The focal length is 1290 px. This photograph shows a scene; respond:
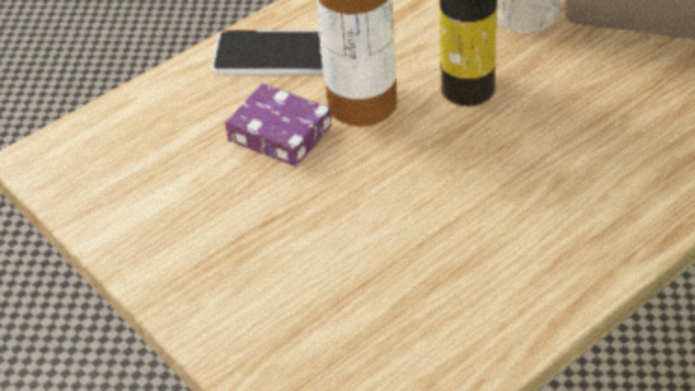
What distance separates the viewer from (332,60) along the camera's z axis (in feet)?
4.310

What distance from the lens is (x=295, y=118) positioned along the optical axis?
134.1 centimetres

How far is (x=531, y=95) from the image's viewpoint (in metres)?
1.383

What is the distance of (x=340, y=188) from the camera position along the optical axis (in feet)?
4.282

